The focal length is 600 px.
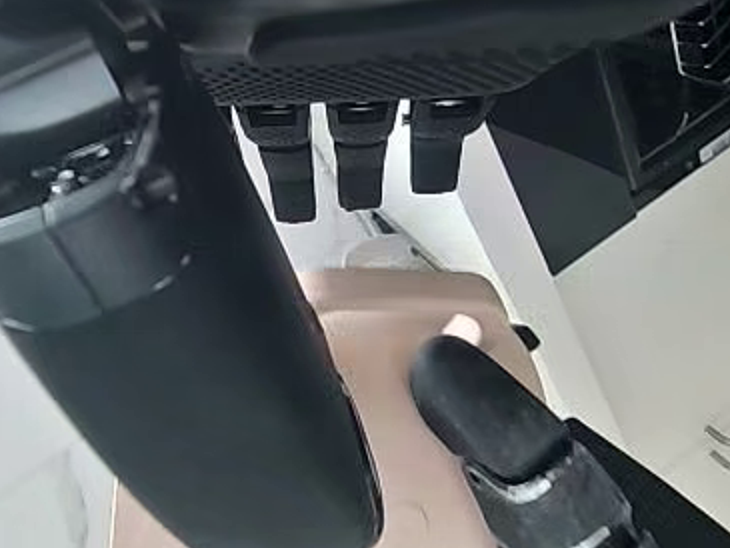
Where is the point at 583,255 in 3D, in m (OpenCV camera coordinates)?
(0.180, -0.016, 0.535)

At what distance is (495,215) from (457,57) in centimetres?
36.0

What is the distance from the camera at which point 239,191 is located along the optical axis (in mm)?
64

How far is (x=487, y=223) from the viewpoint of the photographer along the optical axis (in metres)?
0.426

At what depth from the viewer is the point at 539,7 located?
0.172 ft

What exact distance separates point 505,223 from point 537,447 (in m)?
0.300

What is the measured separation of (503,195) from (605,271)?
0.183 meters

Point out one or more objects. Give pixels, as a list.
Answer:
- mug (399,413)

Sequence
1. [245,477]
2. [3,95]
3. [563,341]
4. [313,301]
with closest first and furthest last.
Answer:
[3,95]
[245,477]
[313,301]
[563,341]

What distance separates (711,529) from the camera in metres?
0.195

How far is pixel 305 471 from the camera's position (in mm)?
80

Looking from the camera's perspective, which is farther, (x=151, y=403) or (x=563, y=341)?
(x=563, y=341)

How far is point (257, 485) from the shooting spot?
7.7cm

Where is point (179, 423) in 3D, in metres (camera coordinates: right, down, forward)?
(-0.022, 0.017, 0.068)

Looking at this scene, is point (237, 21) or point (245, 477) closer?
point (237, 21)

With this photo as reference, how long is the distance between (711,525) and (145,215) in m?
0.205

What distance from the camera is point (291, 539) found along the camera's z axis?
86mm

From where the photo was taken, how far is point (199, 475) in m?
0.073
